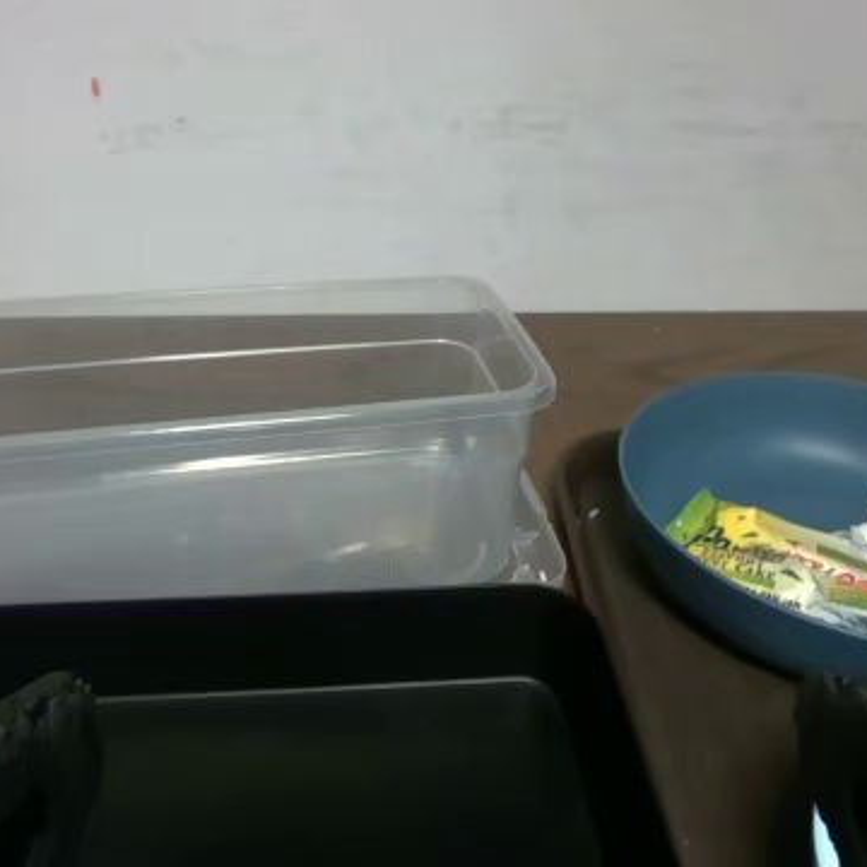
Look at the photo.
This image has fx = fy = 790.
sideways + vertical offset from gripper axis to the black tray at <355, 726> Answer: left: 3.2 cm and down: 14.9 cm
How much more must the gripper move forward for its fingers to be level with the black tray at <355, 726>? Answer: ~13.9 cm
